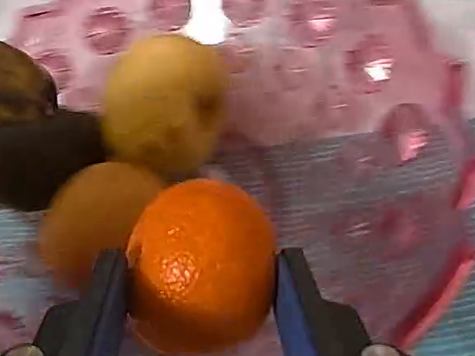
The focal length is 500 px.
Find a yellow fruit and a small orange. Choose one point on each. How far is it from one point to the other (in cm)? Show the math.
Yellow fruit: at (163, 100), depth ≈ 22.8 cm
Small orange: at (199, 249), depth ≈ 10.8 cm
Difference across the image ≈ 4.3 cm
Depth difference = 22.8 - 10.8 = 12.0 cm
Distance = sqrt(difference across the image^2 + depth difference^2) = sqrt(4.3^2 + 12.0^2) = 12.7 cm
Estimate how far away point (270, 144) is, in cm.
27.0
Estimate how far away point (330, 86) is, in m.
0.251
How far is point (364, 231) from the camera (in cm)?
20.4
